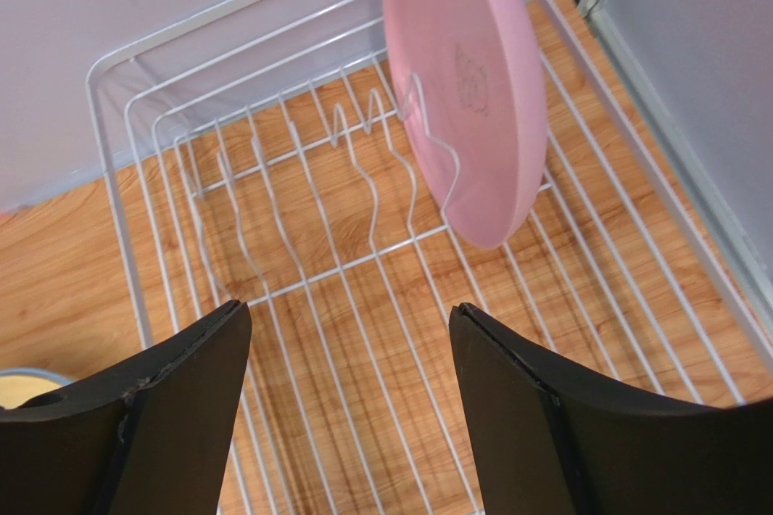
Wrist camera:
Does the hand's line of travel pass the pink plate @ (468, 109) at a distance of 3 centimetres or less? no
Find the depth of the pink plate @ (468, 109). (in cm) Answer in a sentence. Relative to the camera, the pink plate @ (468, 109) sits at a depth of 27.8 centimetres.
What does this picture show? A white wire dish rack with a pink plate standing in it sits on a wood-grain surface, seen from above two dark gripper fingers.
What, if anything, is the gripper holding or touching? The gripper is open and isn't holding anything.
